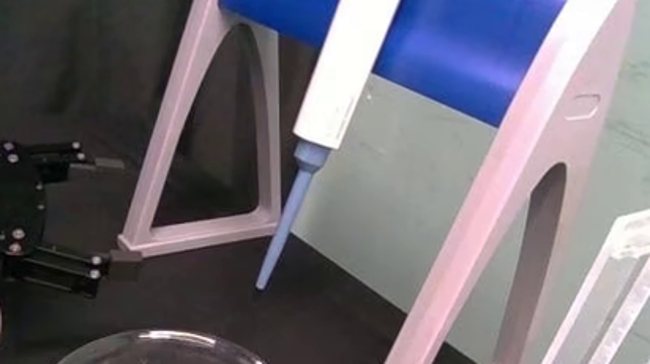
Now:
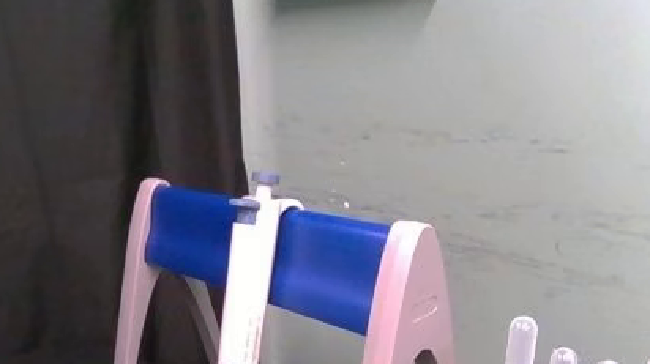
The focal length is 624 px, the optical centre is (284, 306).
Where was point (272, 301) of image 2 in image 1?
[377, 71]
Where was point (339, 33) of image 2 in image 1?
out of view
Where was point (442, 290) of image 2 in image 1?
[607, 93]
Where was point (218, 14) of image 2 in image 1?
out of view
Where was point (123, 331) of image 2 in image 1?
[174, 89]
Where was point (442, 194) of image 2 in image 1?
hidden
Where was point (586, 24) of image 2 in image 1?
out of view
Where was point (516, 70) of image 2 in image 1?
out of view
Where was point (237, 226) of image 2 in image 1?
out of view
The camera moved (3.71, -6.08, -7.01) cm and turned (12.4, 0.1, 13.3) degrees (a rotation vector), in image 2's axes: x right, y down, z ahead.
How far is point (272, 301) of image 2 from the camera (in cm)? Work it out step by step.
Same point in image 1: (377, 71)
Lens distortion: small
Corrected for the turn = (377, 71) rotated by (-12.4, -0.1, -13.3) degrees = (332, 201)
Parallax in y = 201 − 301 = -100 px
Pixels from centre = 201 − 306 = -105 px
Depth = (focal length × move down − pixels from centre × move ahead) / parallax = (624 × (-6.08) − (-105) × (-7.01)) / (-100) = (-3793.92 − 736.05) / (-100) = -4529.97 / (-100) = 45.3 cm
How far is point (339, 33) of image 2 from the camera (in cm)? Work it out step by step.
Same point in image 1: out of view, so can't triangulate
Depth ≈ 80.9 cm
